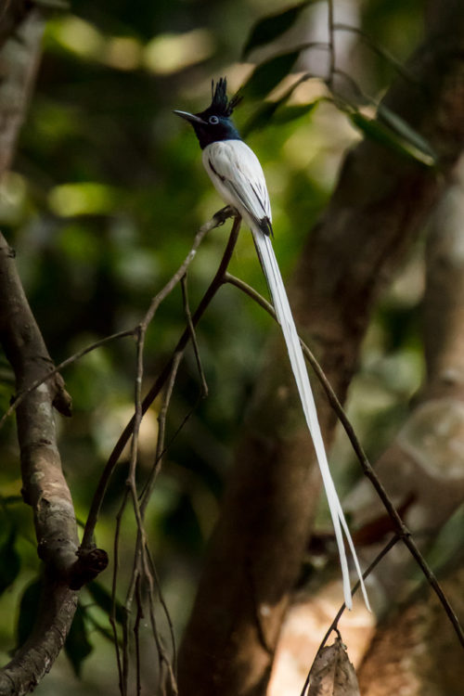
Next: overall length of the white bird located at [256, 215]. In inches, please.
15.5 in
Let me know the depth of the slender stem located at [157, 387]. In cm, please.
91.8 cm
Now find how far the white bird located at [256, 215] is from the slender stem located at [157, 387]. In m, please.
0.147 m
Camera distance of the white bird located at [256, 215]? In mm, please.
961 mm
